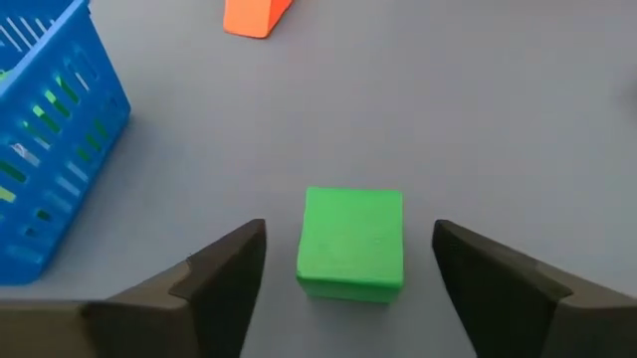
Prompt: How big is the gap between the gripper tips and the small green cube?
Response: Approximately 12 mm.

